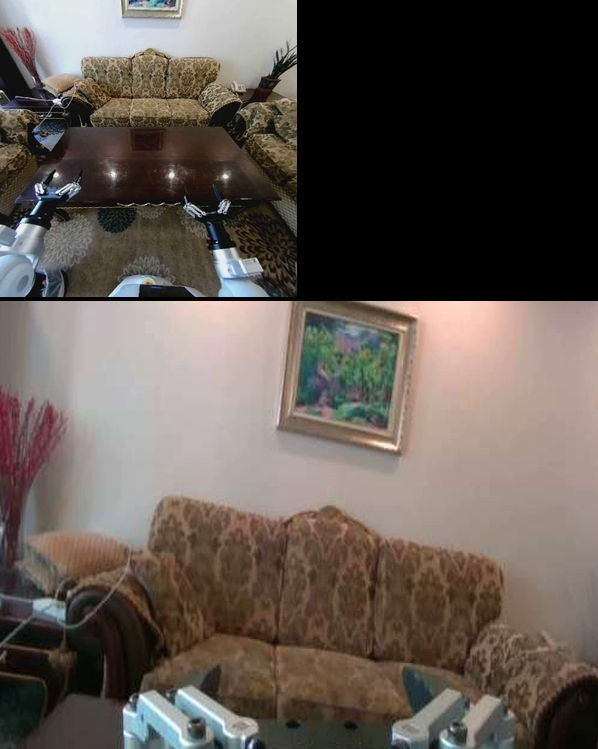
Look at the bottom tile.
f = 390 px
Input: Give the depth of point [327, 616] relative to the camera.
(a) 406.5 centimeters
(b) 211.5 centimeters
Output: (b) 211.5 centimeters
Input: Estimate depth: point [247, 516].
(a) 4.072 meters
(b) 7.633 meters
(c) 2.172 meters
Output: (c) 2.172 meters
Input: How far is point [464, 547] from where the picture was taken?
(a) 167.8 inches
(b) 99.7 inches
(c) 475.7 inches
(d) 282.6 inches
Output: (b) 99.7 inches
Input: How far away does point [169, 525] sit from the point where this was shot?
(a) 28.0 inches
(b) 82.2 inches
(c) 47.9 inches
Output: (b) 82.2 inches
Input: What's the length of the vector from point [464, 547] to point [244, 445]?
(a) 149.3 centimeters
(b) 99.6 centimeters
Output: (a) 149.3 centimeters
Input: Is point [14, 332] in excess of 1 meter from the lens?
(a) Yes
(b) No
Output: (a) Yes
